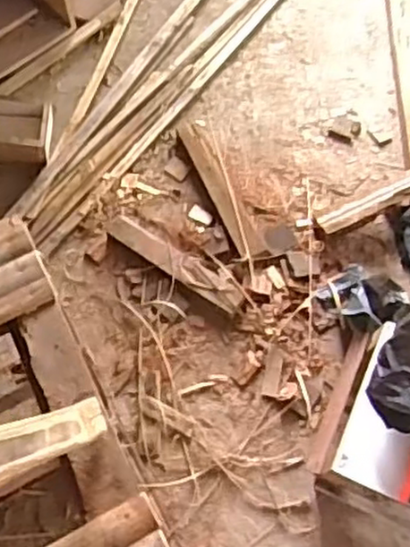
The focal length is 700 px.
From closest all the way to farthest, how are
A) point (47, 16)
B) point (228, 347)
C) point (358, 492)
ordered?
point (358, 492) → point (228, 347) → point (47, 16)

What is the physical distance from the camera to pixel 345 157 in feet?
5.548

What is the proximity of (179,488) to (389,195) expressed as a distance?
76.8 centimetres

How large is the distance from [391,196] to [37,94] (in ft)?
2.973

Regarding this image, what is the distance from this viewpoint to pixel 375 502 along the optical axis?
133.4 centimetres

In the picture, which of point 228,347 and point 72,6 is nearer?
point 228,347

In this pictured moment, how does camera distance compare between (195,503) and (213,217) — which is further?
(213,217)

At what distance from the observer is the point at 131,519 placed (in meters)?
0.633

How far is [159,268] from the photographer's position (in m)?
1.542

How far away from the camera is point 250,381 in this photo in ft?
4.810

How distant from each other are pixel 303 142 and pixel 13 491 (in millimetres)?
1017

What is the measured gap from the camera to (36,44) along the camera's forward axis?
1.749 m

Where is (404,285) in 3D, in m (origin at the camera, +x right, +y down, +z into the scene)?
(0.440, 0.025, 1.570)

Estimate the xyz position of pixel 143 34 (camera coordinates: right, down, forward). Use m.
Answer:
(-0.161, -0.628, 1.808)

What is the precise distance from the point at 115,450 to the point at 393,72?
1.417 meters

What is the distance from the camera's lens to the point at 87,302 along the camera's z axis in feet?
5.055

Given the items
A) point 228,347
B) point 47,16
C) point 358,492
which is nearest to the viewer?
point 358,492

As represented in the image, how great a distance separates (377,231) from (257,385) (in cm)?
46.5

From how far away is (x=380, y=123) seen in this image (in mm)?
1716

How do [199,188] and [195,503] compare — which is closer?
[195,503]

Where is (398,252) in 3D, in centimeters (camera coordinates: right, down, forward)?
(43.6, -4.7, 159.6)

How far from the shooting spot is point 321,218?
5.232 ft

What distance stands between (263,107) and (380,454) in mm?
911
